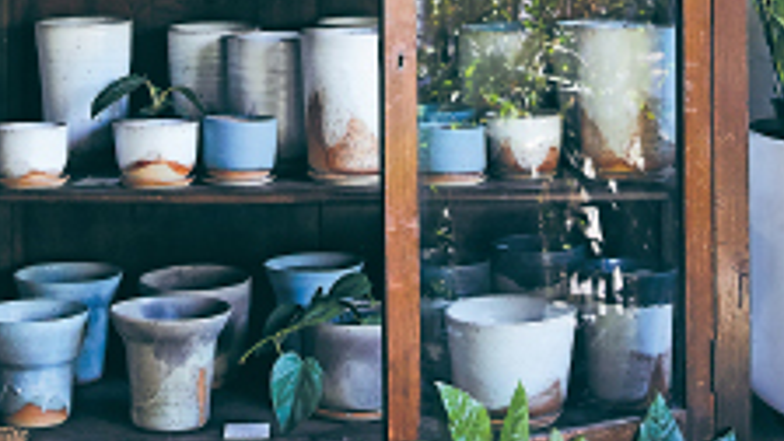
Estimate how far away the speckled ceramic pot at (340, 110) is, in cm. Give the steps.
Endpoints: (334, 26), (340, 180)
Actual span ≈ 21.4 cm
Apparent span = √((340 - 334)² + (180 - 26)²) = 154 px
Focal length ≈ 1420 px
Depth = focal length · actual span / apparent span = 1420 · 21.4 / 154 = 197.3 cm
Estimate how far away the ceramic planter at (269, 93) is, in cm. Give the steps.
Endpoints: (276, 31), (281, 166)
Actual span ≈ 19.6 cm
Apparent span = √((281 - 276)² + (166 - 31)²) = 135 px
Depth = focal length · actual span / apparent span = 1420 · 19.6 / 135 = 206.2 cm
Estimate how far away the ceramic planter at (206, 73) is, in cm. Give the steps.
Endpoints: (209, 20), (210, 112)
Actual span ≈ 13.5 cm
Apparent span = √((210 - 209)² + (112 - 20)²) = 92 px
Depth = focal length · actual span / apparent span = 1420 · 13.5 / 92 = 208.4 cm
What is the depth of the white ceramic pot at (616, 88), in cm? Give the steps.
Endpoints: (614, 20), (614, 176)
Actual span ≈ 21.1 cm
Apparent span = 176 - 20 = 156 px
Depth = focal length · actual span / apparent span = 1420 · 21.1 / 156 = 192.1 cm
